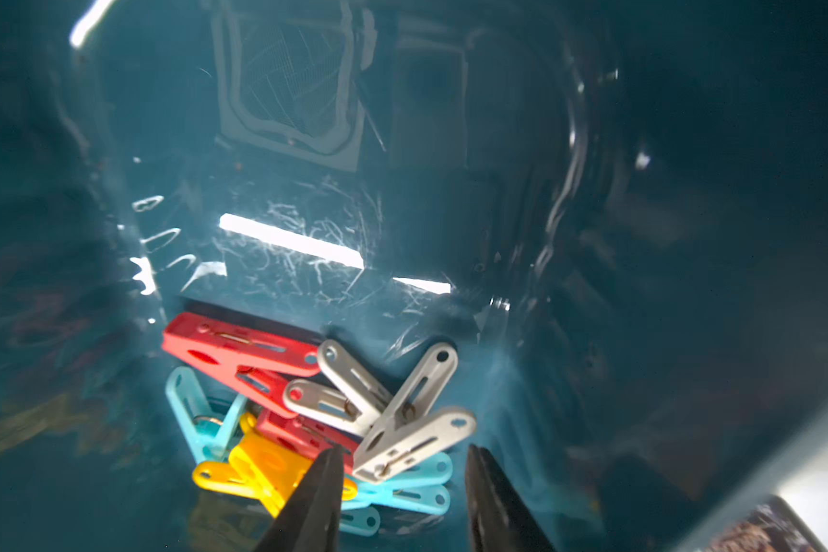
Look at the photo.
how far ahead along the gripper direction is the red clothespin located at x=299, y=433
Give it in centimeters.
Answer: about 3.3 centimeters
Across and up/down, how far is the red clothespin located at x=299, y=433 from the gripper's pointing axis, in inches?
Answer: left: 1.8 inches; down: 1.1 inches
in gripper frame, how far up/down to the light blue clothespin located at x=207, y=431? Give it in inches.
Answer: down: 1.2 inches
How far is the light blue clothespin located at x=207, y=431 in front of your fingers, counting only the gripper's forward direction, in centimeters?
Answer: about 3.6 centimeters
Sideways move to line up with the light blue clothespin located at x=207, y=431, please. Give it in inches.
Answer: left: 3.5 inches
